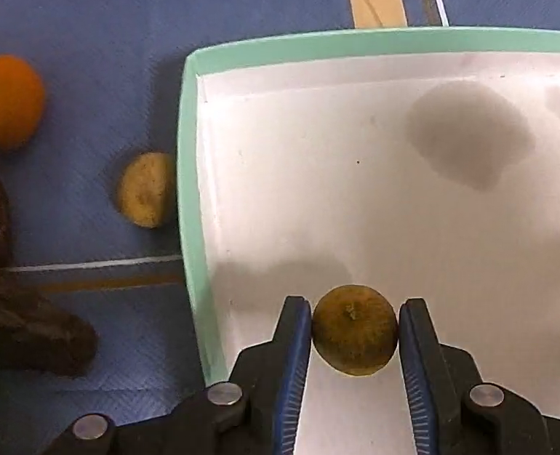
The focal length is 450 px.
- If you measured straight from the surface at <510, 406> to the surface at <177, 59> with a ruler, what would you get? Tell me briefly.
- Around 17.0 cm.
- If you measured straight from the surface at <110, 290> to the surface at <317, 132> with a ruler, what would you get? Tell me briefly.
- Around 9.6 cm.
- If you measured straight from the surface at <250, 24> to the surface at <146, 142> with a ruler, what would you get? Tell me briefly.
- Around 6.8 cm.
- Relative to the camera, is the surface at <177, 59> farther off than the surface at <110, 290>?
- Yes
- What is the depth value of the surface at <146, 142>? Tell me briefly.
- Around 16.5 cm.
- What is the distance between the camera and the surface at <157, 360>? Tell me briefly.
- About 14.5 cm from the camera.
